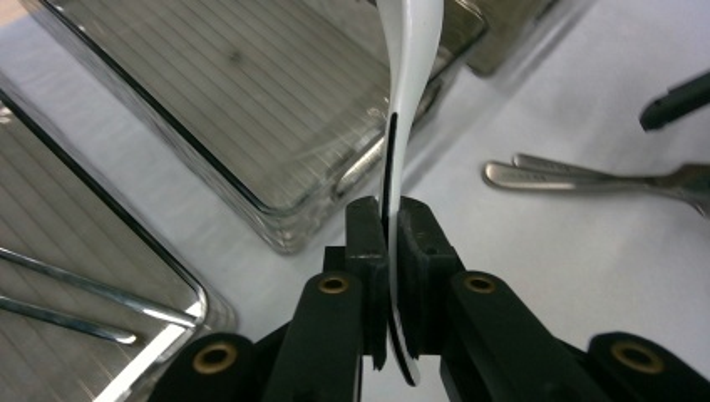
Query: If I'm looking through this camera, how far away is pixel (538, 220)?
(A) 23.4 cm (B) 41.0 cm
Result: A
Query: Pixel (565, 86) — depth?
(A) 13.9 cm (B) 112.6 cm (C) 56.1 cm (D) 28.0 cm
Result: D
Query: Which one's further back, pixel (141, 37) or pixel (253, 235)?
(A) pixel (253, 235) (B) pixel (141, 37)
Result: B
Query: What's the camera depth reading for pixel (553, 36)?
(A) 56.2 cm (B) 29.8 cm
Result: B
Query: Camera-to-pixel (69, 359) range?
(A) 27.9 cm (B) 10.8 cm (C) 17.4 cm (D) 44.8 cm
Result: C
Query: Guess how far pixel (109, 193) is from the lens.
(A) 33.7 cm (B) 20.7 cm
Result: B
Query: I want to know how far pixel (553, 36) is from pixel (253, 235).
(A) 28.7 cm (B) 13.1 cm (C) 6.0 cm (D) 2.8 cm
Result: A
